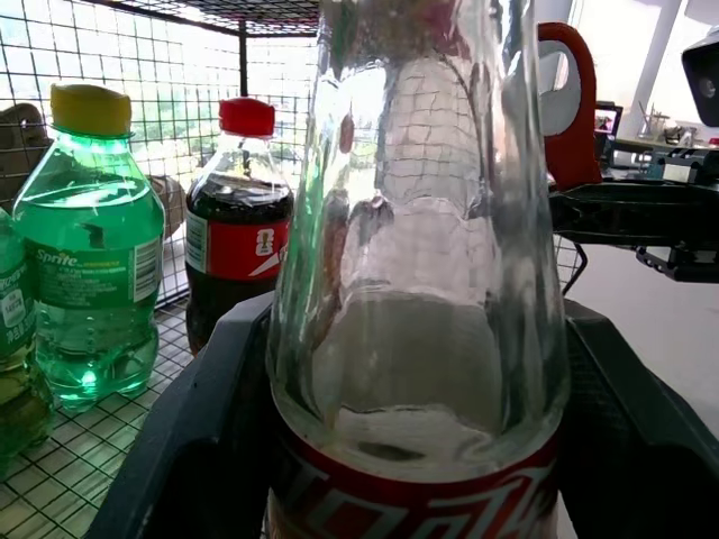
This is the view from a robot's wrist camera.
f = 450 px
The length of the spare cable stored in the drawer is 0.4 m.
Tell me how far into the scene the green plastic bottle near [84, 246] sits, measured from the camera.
0.186 meters
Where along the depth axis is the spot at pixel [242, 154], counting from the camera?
0.234 meters
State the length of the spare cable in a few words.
0.4 m
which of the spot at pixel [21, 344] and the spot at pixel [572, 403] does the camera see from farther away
The spot at pixel [21, 344]
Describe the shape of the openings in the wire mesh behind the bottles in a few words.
Small squares or rectangles
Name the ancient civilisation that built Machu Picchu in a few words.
The Inca civilisation
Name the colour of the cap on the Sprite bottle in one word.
Yellow
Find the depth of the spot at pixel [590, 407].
0.065 meters
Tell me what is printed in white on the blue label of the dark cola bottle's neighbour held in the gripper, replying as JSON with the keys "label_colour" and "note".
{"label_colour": "red", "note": "The label on the held bottle is red, not blue; it has large white lettering."}
